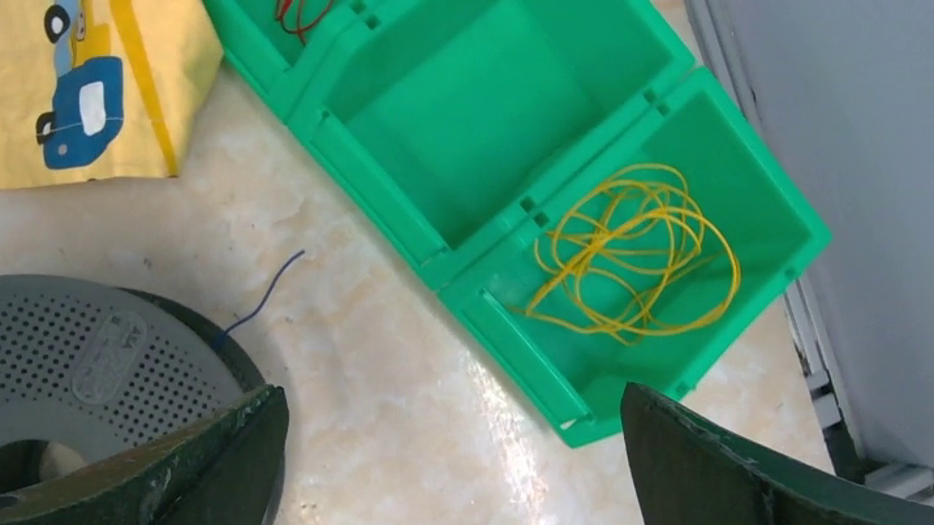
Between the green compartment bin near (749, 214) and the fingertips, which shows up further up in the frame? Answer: the green compartment bin near (749, 214)
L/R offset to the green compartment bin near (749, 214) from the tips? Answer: 163 millimetres to the right
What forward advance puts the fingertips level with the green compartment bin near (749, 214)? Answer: 166 millimetres
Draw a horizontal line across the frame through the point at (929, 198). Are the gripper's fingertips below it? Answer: yes
